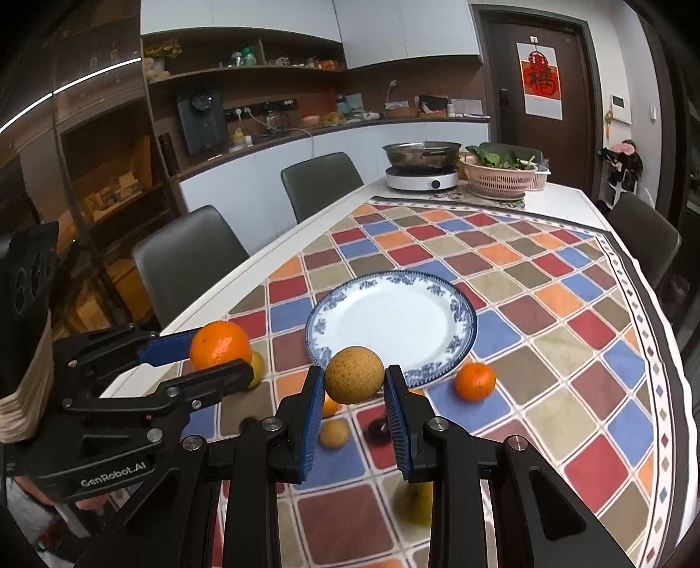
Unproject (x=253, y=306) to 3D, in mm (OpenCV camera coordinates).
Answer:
(-171, 9, 435)

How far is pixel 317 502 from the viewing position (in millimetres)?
185

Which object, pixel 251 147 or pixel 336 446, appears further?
pixel 251 147

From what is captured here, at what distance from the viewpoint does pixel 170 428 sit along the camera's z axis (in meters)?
0.082

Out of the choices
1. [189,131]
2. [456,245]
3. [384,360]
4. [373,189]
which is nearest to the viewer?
[384,360]

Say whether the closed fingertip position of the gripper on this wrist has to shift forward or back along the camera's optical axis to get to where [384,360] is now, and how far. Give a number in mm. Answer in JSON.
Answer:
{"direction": "forward", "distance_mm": 172}

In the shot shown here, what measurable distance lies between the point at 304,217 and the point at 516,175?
70.6cm

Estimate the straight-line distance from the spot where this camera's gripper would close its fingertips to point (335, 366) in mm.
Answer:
20

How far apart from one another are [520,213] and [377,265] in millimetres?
456

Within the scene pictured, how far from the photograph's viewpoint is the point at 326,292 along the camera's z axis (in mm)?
433

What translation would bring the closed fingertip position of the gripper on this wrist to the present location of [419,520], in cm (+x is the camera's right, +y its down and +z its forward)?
(4.5, 12.0, 1.2)

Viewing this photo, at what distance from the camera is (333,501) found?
0.185 m

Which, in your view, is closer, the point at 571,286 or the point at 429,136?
the point at 571,286

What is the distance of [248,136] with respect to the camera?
1306 millimetres

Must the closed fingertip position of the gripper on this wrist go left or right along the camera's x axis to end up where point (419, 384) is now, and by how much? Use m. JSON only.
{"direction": "right", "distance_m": 0.064}

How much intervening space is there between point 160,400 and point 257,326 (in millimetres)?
309

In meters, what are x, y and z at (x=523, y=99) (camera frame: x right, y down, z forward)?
(1.362, -1.620, 1.375)

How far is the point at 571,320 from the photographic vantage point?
28.8 cm

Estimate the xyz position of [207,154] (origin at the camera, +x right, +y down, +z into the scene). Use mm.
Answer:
(-805, -809, 1163)

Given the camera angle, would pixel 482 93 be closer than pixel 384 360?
No

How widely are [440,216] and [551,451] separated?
0.570 metres

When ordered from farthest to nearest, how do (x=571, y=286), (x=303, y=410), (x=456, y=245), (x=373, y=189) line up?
(x=373, y=189) > (x=456, y=245) > (x=571, y=286) > (x=303, y=410)

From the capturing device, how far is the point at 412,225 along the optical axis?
59.3 centimetres

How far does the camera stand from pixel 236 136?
124.6 cm

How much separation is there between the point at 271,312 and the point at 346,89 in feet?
7.851

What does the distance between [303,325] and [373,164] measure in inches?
73.09

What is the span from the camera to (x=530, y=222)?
1.783 feet
